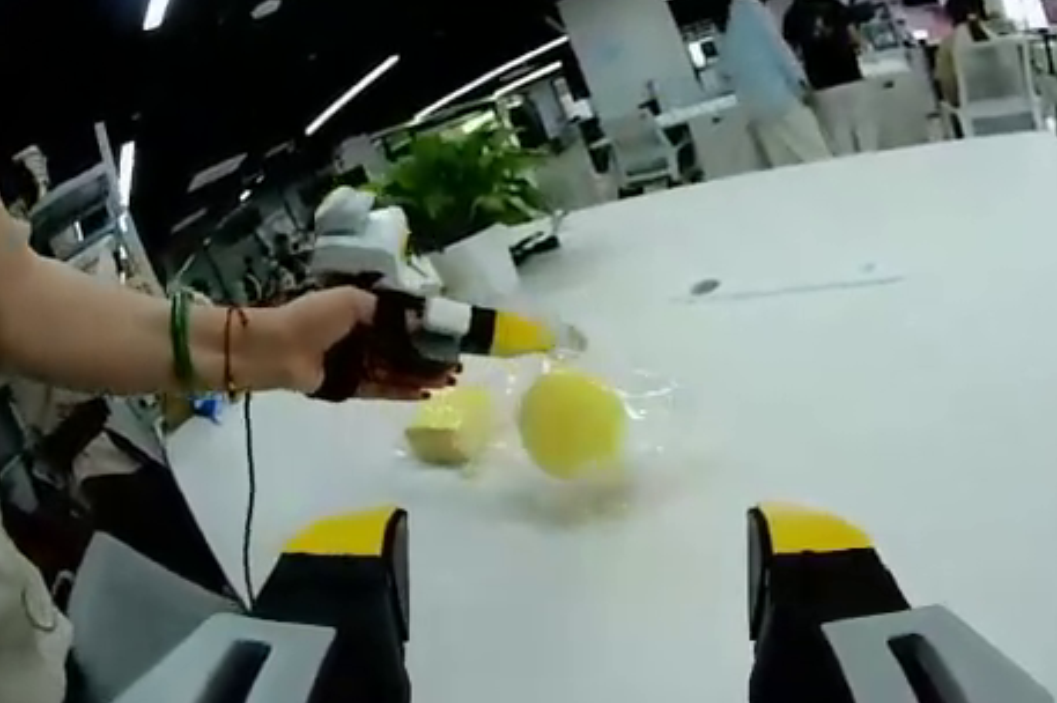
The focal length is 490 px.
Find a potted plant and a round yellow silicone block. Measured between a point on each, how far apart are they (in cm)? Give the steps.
Potted plant: at (463, 186), depth ≈ 80.5 cm
Round yellow silicone block: at (570, 417), depth ≈ 33.9 cm
Gap across the image ≈ 33.4 cm
Depth gap = 80.5 - 33.9 = 46.6 cm
Straight-line distance = sqrt(gap across the image^2 + depth gap^2) = sqrt(33.4^2 + 46.6^2) = 57.3 cm
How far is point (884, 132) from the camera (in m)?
2.384
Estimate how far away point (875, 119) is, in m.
2.352
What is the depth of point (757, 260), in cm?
62.8
